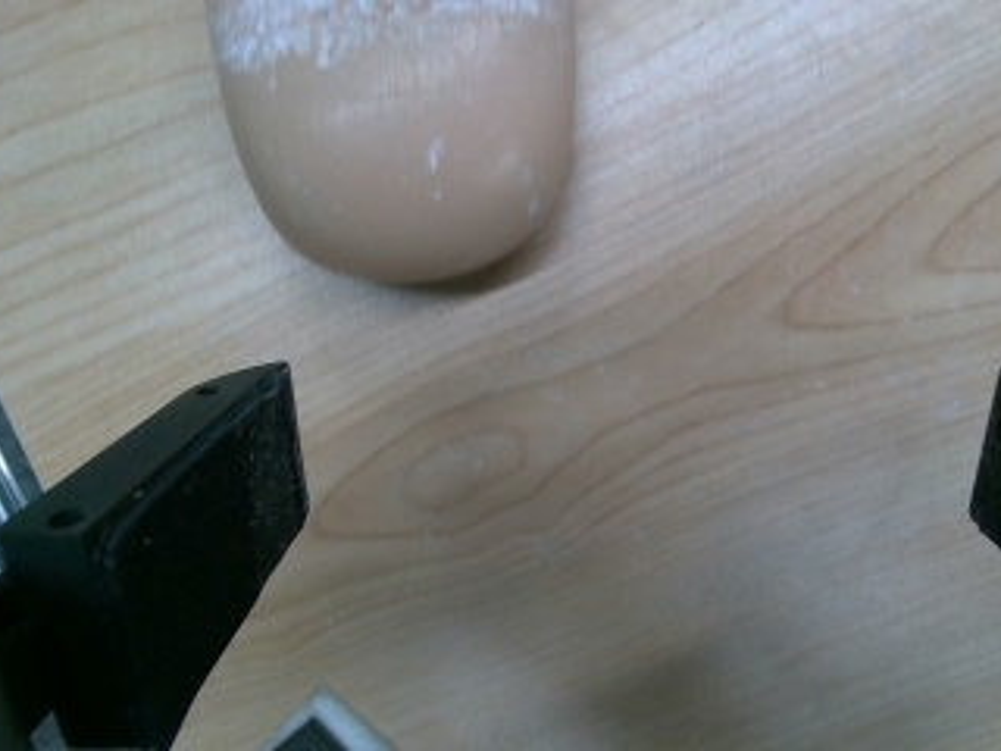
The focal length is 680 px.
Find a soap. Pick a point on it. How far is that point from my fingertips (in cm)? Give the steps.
Where the fingertips would meet: pixel (628, 414), depth: about 11.2 cm
Soap: pixel (398, 101), depth: about 9.8 cm
Ahead = object depth - fingertip depth = 9.8 - 11.2 = -1.4 cm
Right of the fingertips: about -3.5 cm
Down from the fingertips: about -4.6 cm
Distance = sqrt(ahead^2 + right^2 + down^2) = sqrt((-1.4)^2 + (-3.5)^2 + (-4.6)^2) = 5.9 cm
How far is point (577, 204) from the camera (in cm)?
12.6
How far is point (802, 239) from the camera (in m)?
0.126
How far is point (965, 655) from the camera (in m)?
0.135
